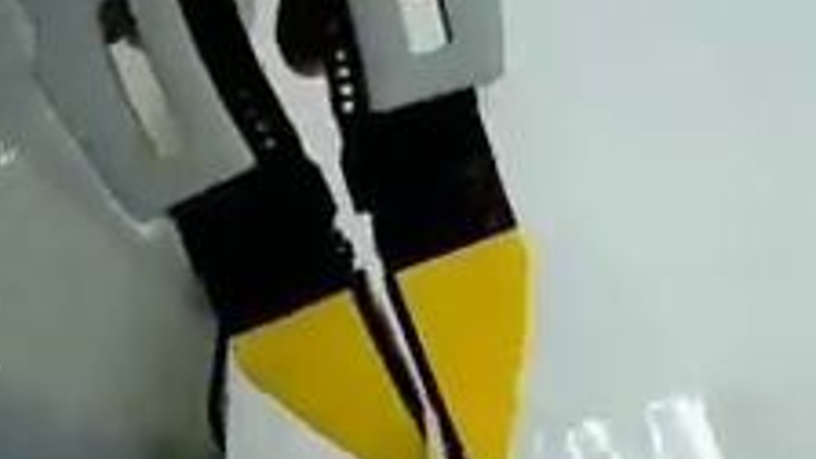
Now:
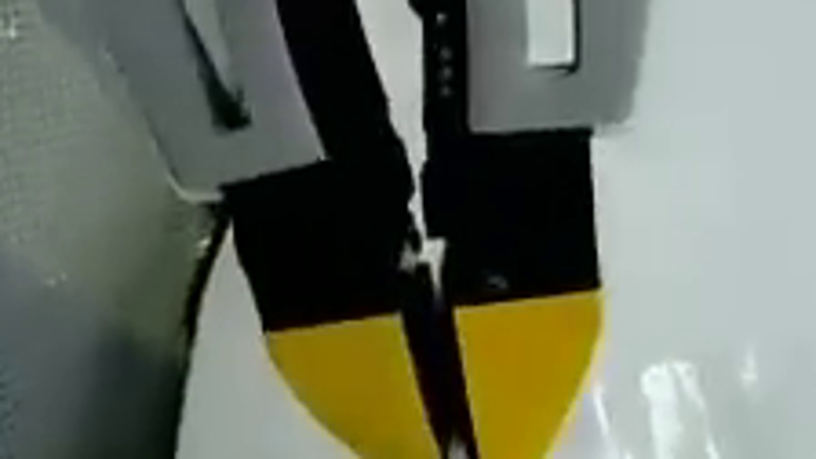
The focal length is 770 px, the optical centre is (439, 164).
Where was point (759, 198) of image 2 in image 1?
[734, 209]
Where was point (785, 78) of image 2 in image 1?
[743, 83]
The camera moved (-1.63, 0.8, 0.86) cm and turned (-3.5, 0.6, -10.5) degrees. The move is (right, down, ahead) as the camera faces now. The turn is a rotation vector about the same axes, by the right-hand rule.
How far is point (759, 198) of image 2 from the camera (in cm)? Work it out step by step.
In image 1: (734, 209)
Lens distortion: too large to triangulate
Estimated depth ≈ 30.4 cm
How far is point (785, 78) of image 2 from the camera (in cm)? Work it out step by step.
In image 1: (743, 83)
Lens distortion: too large to triangulate
Estimated depth ≈ 35.5 cm
